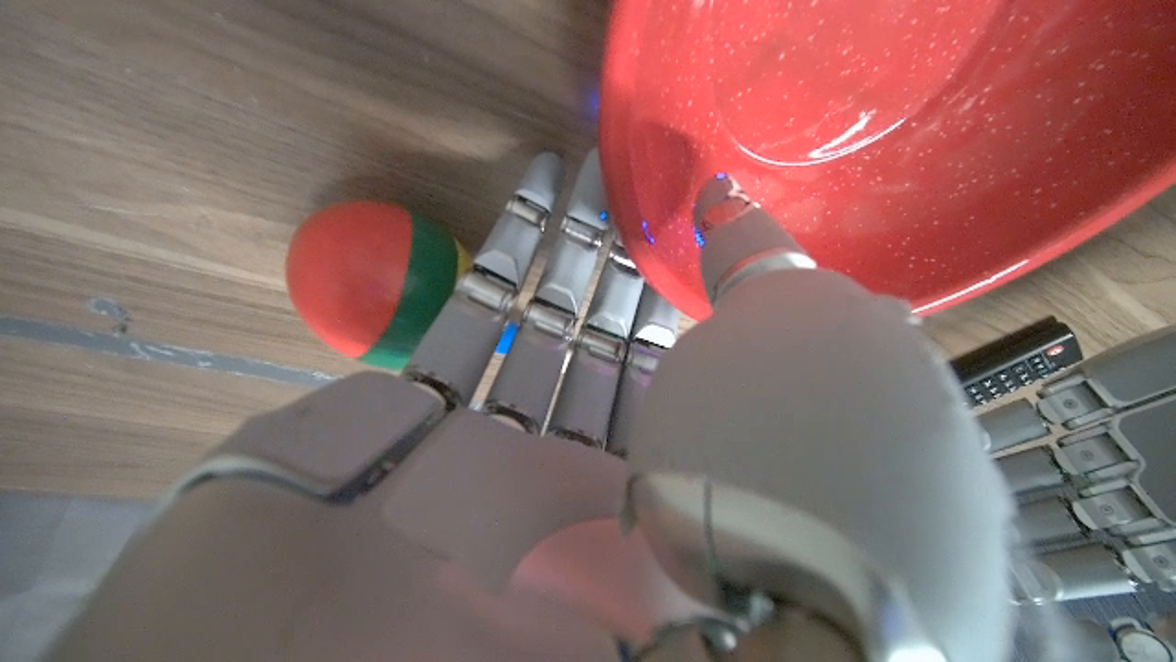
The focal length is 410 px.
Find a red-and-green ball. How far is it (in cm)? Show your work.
Location: (372, 276)
Edges: (323, 339), (407, 212)
Span in pixels = √((407 − 323)² + (339 − 212)²) = 152 px
Real span ≈ 4.9 cm
Distance from the camera = focal length × real span / span in pixels = 410 × 4.9 / 152 = 13.2 cm
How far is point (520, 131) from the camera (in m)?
0.145
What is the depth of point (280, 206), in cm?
16.1
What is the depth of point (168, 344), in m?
0.217
